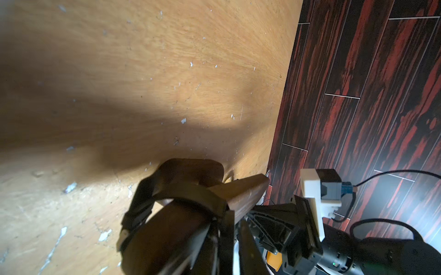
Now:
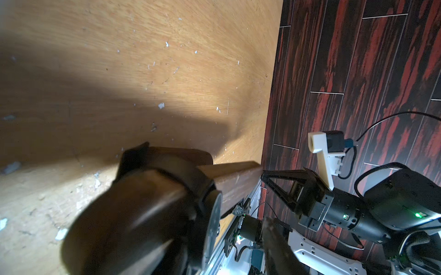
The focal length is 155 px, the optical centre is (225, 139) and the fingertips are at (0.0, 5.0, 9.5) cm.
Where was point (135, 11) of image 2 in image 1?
[166, 39]
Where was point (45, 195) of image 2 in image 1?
[92, 207]
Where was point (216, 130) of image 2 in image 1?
[229, 136]
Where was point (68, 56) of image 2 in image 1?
[112, 90]
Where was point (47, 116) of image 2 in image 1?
[96, 143]
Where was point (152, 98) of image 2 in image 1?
[176, 115]
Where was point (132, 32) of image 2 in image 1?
[163, 59]
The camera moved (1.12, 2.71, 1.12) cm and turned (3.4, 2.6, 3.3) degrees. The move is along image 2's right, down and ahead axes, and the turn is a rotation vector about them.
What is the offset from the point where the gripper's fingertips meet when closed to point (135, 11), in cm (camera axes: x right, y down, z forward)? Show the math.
Match in image 1: (166, 39)
Lens distortion: small
Without the rotation = (166, 39) rotated by (-3.4, -2.6, -3.3) degrees = (155, 53)
Shift in y = 53 - 11 = 42 px
Pixels from centre = 53 - 139 = -86 px
Depth = (focal length * move down - pixels from centre * move ahead) / shift = (155 * 2.71 - (-86) * 1.12) / 42 = (420.05 - (-96.32)) / 42 = 516.37 / 42 = 12.3 cm
Right of the camera: about -7.2 cm
Down from the camera: about -9.6 cm
From the fingertips = (right, down, depth) - fingertips = (-7.2, -9.6, 12.3) - (0.0, 5.0, 9.5) = (-7.2, -14.6, 2.8) cm
Is that point where the fingertips would close? no
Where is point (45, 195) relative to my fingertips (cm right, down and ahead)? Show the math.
Match in image 1: (92, 207)
Lens distortion: small
Without the rotation = (92, 207) rotated by (-3.4, -2.6, -3.3) degrees = (80, 230)
Shift in x = 80 - 45 = 35 px
Pixels from centre = 80 - 225 = -145 px
Depth = (focal length * move right - pixels from centre * move ahead) / shift = (155 * 1.12 - (-145) * 1.12) / 35 = (173.6 - (-162.4)) / 35 = 336 / 35 = 9.6 cm
Right of the camera: about -11.2 cm
Down from the camera: about 3.3 cm
From the fingertips = (right, down, depth) - fingertips = (-11.2, 3.3, 9.6) - (0.0, 5.0, 9.5) = (-11.2, -1.7, 0.1) cm
Is that point where the fingertips would close? no
